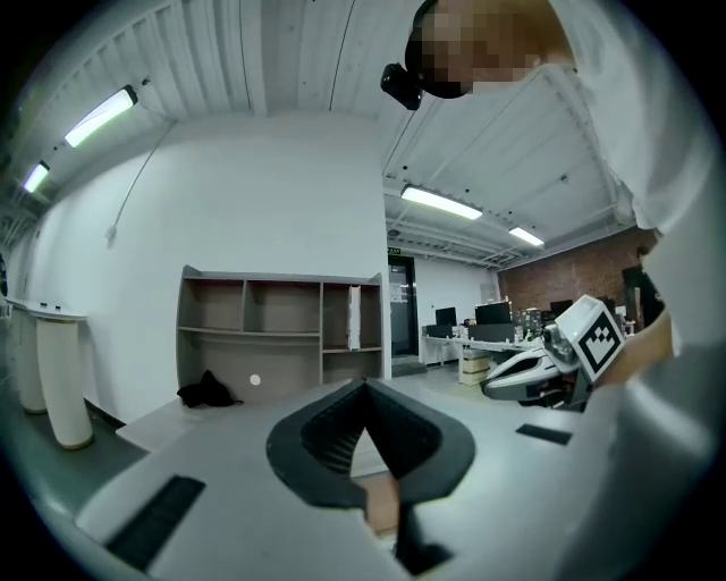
Q: How far is the spot at pixel (405, 210) from me, looking through this camera? Roughly is fine.
A: roughly 2453 mm
Q: How far away from the viewer does the spot at pixel (472, 305) sit? Roughly is fine.
A: roughly 4578 mm
Q: Depth of the spot at pixel (338, 263) from the viewer? Roughly is fine.
A: roughly 868 mm
Q: How far into the scene is the spot at pixel (221, 258), counting from the camera? Roughly is fine.
A: roughly 715 mm
Q: What distance separates the spot at pixel (243, 405) from the camera? Roughly is fine.
A: roughly 592 mm
Q: Check if the spot at pixel (346, 150) is closer to camera than the spot at pixel (253, 313). Reply YES or NO.
A: NO
